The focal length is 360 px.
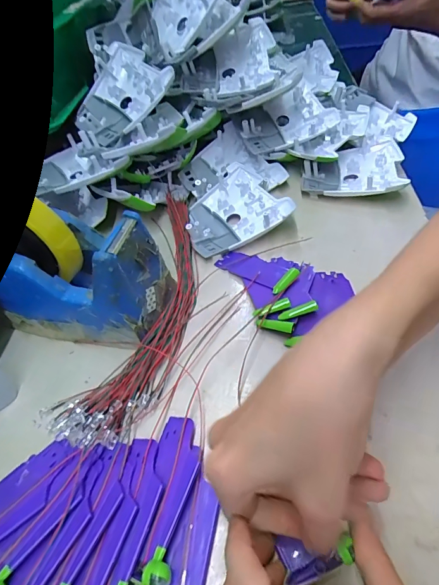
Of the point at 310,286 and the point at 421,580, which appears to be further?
the point at 310,286

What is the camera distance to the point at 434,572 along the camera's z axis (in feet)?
0.62

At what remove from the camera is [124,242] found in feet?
0.83

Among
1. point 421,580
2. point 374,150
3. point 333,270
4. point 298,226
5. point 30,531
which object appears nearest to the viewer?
point 421,580

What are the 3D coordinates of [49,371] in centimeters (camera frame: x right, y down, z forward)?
(-13.9, 6.4, 29.4)

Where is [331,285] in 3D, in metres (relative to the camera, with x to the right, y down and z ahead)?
(0.097, -0.006, 0.315)

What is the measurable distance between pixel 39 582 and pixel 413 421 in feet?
0.79

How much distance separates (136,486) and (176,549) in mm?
41

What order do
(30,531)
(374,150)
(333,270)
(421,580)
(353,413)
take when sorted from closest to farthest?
1. (353,413)
2. (421,580)
3. (30,531)
4. (333,270)
5. (374,150)

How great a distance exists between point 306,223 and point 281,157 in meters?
0.10

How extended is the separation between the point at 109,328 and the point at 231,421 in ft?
0.48

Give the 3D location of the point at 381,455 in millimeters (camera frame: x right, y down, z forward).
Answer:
(104, 104, 230)

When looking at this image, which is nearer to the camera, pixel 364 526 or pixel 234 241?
pixel 364 526

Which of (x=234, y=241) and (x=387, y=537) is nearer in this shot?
(x=387, y=537)

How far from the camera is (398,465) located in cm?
22.5

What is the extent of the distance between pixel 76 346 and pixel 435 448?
0.28 metres

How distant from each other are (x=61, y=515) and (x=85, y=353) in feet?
0.40

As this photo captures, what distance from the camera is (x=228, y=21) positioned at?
376 millimetres

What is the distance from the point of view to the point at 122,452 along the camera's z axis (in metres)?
0.24

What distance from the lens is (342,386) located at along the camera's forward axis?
157 millimetres

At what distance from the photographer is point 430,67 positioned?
0.68 metres

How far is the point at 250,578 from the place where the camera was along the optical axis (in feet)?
0.48

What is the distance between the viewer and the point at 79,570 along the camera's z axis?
0.636 feet
